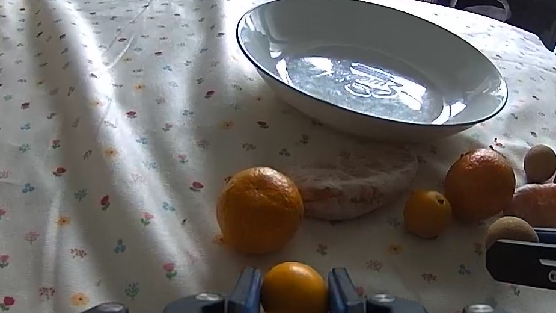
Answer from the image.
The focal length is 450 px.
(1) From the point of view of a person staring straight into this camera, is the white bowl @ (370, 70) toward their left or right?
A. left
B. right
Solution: A.
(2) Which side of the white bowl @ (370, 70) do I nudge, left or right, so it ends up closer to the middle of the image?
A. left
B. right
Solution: B.
